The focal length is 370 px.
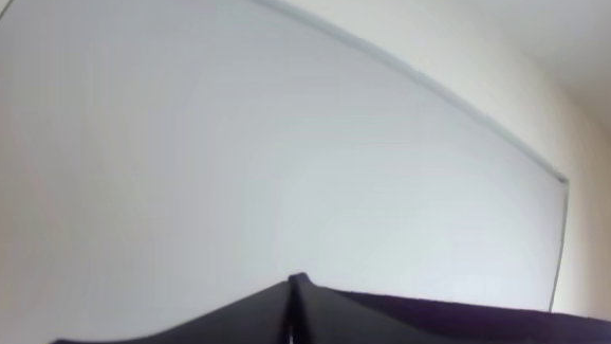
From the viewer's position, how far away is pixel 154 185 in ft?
2.257

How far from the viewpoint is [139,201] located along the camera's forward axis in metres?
0.672

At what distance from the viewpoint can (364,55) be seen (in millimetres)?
894

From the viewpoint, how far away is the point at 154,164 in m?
0.696

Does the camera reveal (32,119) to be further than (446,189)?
No

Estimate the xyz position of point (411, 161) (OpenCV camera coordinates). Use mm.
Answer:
(261, -28, 872)

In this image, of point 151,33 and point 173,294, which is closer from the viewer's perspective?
point 173,294

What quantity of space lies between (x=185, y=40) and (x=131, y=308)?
0.591m

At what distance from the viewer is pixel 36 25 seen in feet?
2.175

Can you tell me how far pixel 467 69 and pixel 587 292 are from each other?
3.129ft

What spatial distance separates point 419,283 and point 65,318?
79.4cm

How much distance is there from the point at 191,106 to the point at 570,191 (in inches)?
49.80

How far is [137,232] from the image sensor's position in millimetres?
660

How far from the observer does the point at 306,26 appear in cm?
86.3

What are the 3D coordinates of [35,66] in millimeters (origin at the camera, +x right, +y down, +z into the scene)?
(-618, -258, 649)

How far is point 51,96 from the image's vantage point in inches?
25.62

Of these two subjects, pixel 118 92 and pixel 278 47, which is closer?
pixel 118 92

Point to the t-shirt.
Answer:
(487, 317)
